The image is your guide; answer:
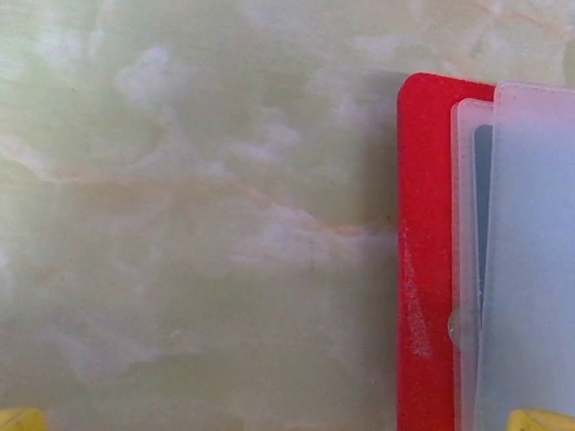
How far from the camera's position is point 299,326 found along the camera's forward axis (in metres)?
0.106

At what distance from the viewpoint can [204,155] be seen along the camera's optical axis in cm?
11.2

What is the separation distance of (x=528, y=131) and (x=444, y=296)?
42mm

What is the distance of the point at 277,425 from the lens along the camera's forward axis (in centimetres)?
10.0

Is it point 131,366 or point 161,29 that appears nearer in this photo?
point 131,366

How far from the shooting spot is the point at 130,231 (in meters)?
0.105

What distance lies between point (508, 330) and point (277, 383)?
0.159ft

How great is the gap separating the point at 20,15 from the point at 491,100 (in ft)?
0.348

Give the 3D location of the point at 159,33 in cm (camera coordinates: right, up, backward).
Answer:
(-2.9, 4.1, -11.8)

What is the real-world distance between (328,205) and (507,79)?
59mm

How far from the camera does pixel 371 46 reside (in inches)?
5.01

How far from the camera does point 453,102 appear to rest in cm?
11.3

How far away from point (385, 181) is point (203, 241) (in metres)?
0.043

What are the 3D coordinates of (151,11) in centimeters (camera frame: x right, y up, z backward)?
(-3.1, 4.7, -11.9)

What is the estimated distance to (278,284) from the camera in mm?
107

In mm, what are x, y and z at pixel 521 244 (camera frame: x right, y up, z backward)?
(49, -6, -109)

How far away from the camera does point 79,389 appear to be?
3.73 inches

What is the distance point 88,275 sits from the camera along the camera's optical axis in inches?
3.96

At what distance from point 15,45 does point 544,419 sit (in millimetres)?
126
